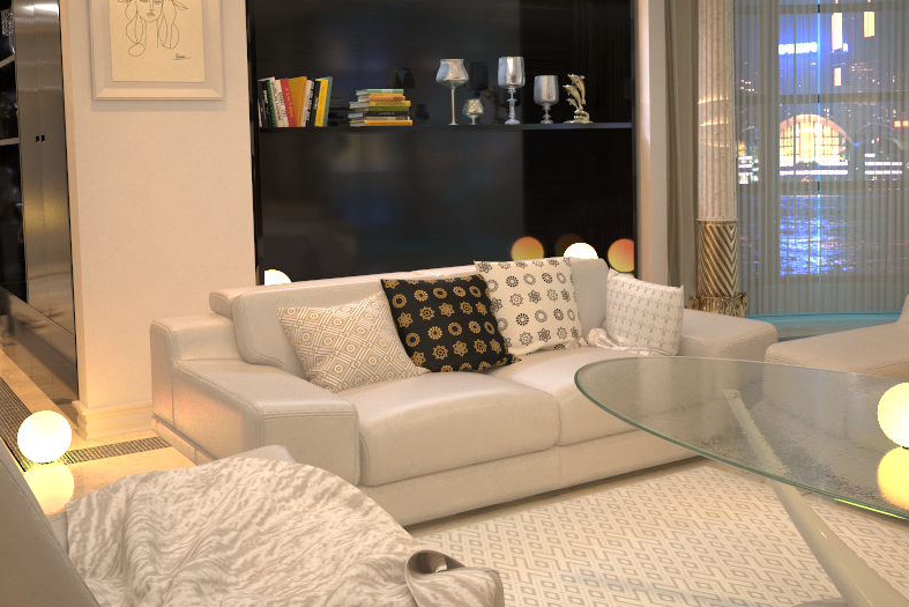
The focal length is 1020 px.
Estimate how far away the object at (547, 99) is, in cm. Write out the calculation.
Edge pixels: (546, 75), (546, 124)
Real size: about 30.7 cm
Size in pixels = 124 - 75 = 49 px
Depth = focal length * real size / size in pixels = 1020 * 30.7 / 49 = 639.1 cm
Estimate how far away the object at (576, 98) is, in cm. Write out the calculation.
Edge pixels: (572, 74), (579, 123)
Real size: about 30.0 cm
Size in pixels = sqrt((579 - 572)^2 + (123 - 74)^2) = 49 px
Depth = focal length * real size / size in pixels = 1020 * 30.0 / 49 = 624.5 cm
